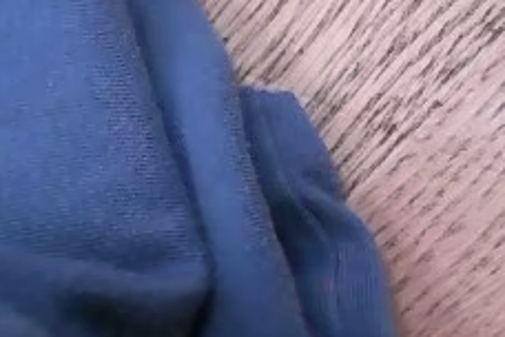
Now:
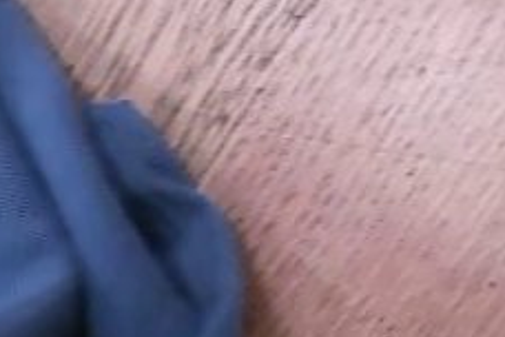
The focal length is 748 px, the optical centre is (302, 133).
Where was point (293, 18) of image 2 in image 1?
[490, 31]
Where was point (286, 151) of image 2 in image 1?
[458, 178]
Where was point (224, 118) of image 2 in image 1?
[390, 127]
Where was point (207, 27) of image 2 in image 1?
[387, 24]
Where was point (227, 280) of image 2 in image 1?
[384, 308]
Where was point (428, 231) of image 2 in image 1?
out of view
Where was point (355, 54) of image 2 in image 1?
out of view
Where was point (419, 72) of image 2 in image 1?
out of view
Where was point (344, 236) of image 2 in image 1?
out of view
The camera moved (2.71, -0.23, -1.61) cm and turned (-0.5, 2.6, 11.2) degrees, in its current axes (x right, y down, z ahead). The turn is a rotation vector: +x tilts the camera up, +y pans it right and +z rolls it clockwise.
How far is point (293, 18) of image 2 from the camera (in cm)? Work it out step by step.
Match in image 1: (490, 31)
Lens distortion: small
With the camera's turn undone = (490, 31) rotated by (0.5, -2.6, -11.2) degrees = (431, -6)
Parallax in x = 431 − 293 = 138 px
Pixels from centre = 431 − 302 = 129 px
Depth = (focal length × move right − pixels from centre × move ahead) / parallax = (748 × 2.71 − 129 × (-1.61)) / 138 = (2027.08 − (-207.69)) / 138 = 2234.77 / 138 = 16.2 cm
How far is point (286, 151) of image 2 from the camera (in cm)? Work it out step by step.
Match in image 1: (458, 178)
Lens distortion: small
With the camera's turn undone = (458, 178) rotated by (0.5, -2.6, -11.2) degrees = (428, 144)
Parallax in x = 428 − 286 = 142 px
Pixels from centre = 428 − 302 = 126 px
Depth = (focal length × move right − pixels from centre × move ahead) / parallax = (748 × 2.71 − 126 × (-1.61)) / 142 = (2027.08 − (-202.86)) / 142 = 2229.94 / 142 = 15.7 cm
